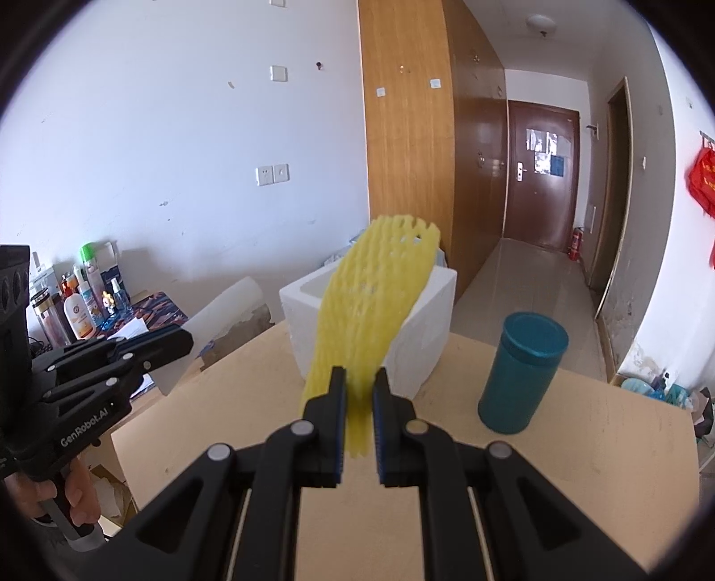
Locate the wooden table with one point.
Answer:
(581, 469)

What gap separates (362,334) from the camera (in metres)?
0.111

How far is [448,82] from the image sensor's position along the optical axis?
1.050 meters

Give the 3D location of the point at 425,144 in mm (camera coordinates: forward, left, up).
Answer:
(1324, -378, 901)

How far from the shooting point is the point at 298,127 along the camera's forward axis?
1103mm

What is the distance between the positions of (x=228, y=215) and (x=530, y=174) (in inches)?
140.09

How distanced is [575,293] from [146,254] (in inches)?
121.32

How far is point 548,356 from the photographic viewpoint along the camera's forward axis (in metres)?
0.227

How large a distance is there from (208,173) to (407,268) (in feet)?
3.523

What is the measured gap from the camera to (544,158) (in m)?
2.535

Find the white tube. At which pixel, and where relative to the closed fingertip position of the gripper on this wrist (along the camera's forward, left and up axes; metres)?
[224,309], offset (0.036, 0.089, 0.033)

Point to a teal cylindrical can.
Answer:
(523,371)

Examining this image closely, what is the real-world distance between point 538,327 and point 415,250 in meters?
0.239

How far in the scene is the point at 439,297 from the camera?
313 millimetres

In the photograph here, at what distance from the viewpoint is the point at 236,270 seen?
43.38 inches

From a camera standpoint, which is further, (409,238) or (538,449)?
(538,449)

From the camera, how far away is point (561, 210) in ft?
8.874

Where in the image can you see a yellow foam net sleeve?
(376, 291)

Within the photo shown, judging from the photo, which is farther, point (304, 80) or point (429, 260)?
point (304, 80)

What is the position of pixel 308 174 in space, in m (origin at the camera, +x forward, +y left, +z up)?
(1.254, 0.252, 0.651)

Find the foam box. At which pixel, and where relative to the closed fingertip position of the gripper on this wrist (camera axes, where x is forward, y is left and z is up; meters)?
(429,335), offset (0.193, -0.085, -0.002)

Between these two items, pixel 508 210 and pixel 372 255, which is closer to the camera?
pixel 372 255
